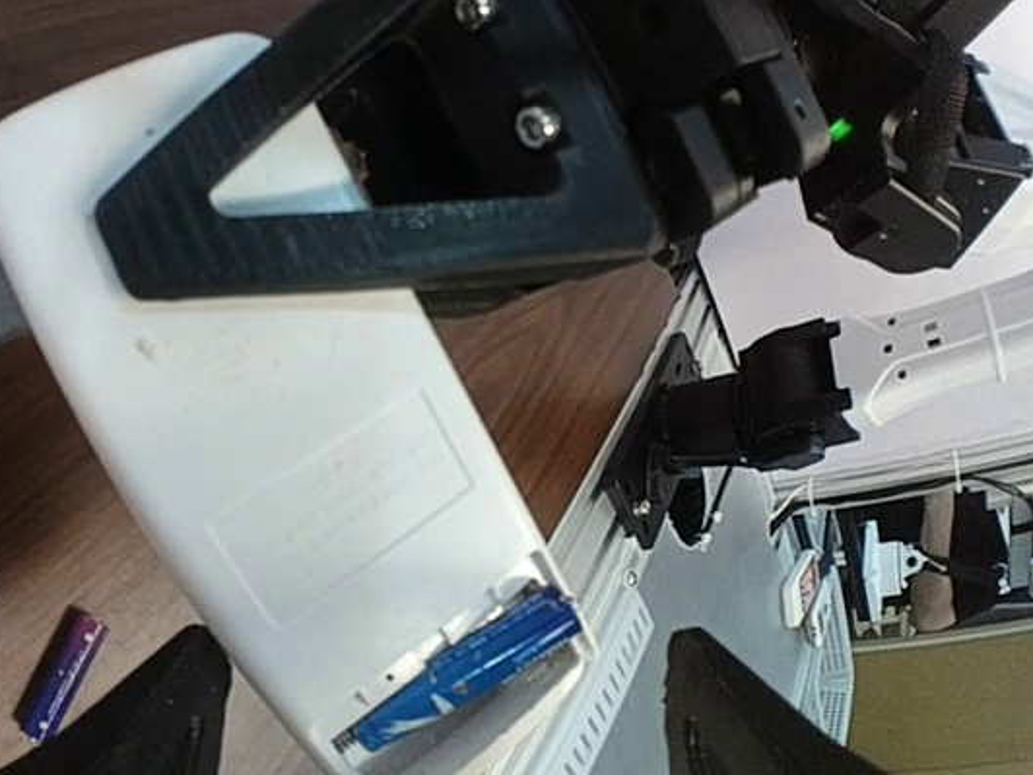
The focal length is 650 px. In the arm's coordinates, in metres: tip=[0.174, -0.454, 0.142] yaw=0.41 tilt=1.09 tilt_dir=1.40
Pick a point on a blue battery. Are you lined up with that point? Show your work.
Blue battery: pixel (544, 620)
Spot straight below the gripper: (435, 667)
Gap right in the image ≈ 0.017 m
Gap up in the image ≈ 0.008 m
Image right, in the arm's axes = (cos(yaw), sin(yaw)) = (cos(0.41), sin(0.41)) = (0.917, 0.399)
Image up, in the arm's axes = (-sin(yaw), cos(yaw)) = (-0.399, 0.917)
Move = gap right × image right + gap up × image up = 0.017 × (0.917, 0.399) + 0.008 × (-0.399, 0.917) = (0.012, 0.014) m
Goal = tip + move = (0.174, -0.454) + (0.012, 0.014) = (0.186, -0.440) m
Distance to move = √(0.012² + 0.014²) = 0.018 m
Lined up (within 0.02 m)? 0.018 < 0.02, so yes
